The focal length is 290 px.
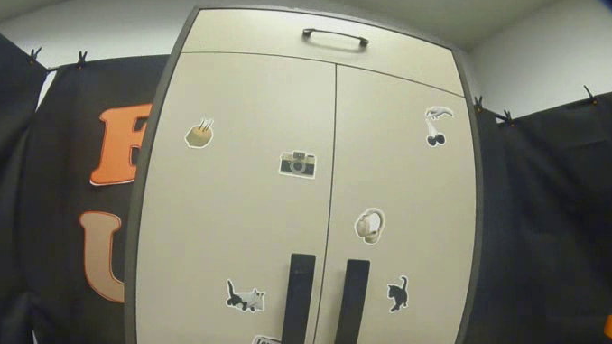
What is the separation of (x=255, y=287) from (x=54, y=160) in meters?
0.94

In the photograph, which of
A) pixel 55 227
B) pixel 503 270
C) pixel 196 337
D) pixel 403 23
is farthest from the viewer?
pixel 403 23

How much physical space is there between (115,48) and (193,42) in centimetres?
96.0

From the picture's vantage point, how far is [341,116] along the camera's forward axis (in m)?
0.40

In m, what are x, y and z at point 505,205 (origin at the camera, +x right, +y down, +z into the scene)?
(0.837, 0.105, 0.990)

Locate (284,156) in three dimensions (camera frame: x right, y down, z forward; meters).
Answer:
(-0.027, -0.023, 0.372)

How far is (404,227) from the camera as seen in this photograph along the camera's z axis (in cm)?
37.5

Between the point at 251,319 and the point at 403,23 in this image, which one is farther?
the point at 403,23

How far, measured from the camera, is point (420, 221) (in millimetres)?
382

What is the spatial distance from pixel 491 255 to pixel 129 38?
6.009 ft

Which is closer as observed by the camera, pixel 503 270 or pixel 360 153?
pixel 360 153

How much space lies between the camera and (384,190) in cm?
38.3

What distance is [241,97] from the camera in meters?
0.39

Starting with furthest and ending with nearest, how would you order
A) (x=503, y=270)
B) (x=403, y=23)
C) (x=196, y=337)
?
1. (x=403, y=23)
2. (x=503, y=270)
3. (x=196, y=337)

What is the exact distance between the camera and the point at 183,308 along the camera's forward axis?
0.972 feet

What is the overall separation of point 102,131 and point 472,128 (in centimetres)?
106.0

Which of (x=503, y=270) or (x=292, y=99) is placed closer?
(x=292, y=99)

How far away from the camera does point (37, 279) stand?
0.57 metres

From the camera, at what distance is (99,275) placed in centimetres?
68.4

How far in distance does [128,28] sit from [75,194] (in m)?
0.92

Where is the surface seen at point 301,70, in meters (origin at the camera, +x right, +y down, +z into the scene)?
(-0.003, -0.174, 0.413)

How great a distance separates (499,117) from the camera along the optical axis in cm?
114.3

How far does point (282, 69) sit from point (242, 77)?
59 mm
